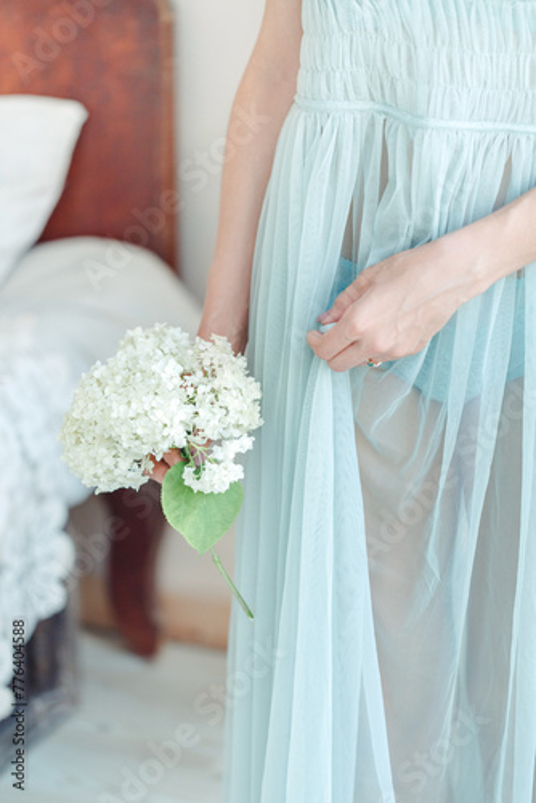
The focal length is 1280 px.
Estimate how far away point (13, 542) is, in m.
1.428
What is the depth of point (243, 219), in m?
1.121
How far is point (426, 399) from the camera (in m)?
1.019
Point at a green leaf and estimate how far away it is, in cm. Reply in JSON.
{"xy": [199, 509], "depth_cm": 100.8}
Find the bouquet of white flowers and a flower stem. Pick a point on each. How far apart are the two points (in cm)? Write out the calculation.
Bouquet of white flowers: pixel (162, 421), depth ≈ 97.6 cm
Flower stem: pixel (230, 582), depth ≈ 102.9 cm
Gap across the image ≈ 13.9 cm
Depth gap = 102.9 - 97.6 = 5.3 cm
Straight-line distance = sqrt(gap across the image^2 + depth gap^2) = sqrt(13.9^2 + 5.3^2) = 14.9 cm
